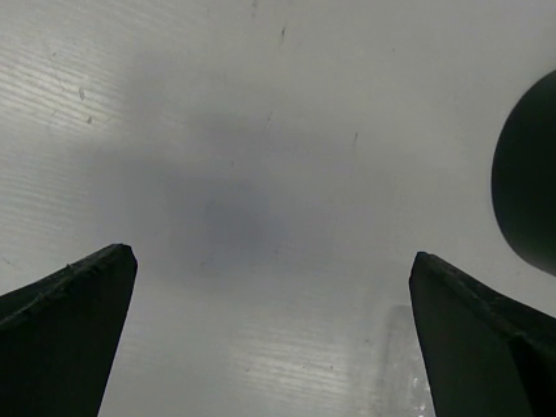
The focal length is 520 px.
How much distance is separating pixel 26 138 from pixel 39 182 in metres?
0.027

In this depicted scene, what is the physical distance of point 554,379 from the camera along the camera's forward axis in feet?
0.227

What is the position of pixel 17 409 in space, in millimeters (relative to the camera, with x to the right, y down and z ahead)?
(-45, 35, 90)

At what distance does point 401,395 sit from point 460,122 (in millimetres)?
217

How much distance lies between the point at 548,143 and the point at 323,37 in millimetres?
166

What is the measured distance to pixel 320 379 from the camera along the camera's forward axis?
0.384 meters

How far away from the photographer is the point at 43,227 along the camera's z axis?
1.026 ft

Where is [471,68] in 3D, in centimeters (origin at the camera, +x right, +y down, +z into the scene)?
(14.1, -10.2, 37.0)

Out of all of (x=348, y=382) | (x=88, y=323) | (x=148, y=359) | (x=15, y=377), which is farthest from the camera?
(x=348, y=382)

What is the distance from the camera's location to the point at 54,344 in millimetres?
103

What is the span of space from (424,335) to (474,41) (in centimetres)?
29.8

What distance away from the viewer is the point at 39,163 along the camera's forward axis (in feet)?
1.003

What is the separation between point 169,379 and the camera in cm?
35.2

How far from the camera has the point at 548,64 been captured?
0.387 metres

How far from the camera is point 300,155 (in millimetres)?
348

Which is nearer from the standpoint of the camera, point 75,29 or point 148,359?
point 75,29

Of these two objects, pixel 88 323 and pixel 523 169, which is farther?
pixel 523 169

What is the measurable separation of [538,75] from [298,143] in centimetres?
20.0

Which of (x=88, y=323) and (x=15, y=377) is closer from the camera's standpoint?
(x=15, y=377)

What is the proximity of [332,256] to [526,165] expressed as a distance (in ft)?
0.492

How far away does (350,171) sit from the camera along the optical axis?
0.359 metres

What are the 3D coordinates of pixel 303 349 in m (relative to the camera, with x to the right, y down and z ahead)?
(0.019, 0.102, 0.375)

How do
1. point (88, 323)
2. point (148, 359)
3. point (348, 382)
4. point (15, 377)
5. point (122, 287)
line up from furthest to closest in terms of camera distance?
point (348, 382), point (148, 359), point (122, 287), point (88, 323), point (15, 377)
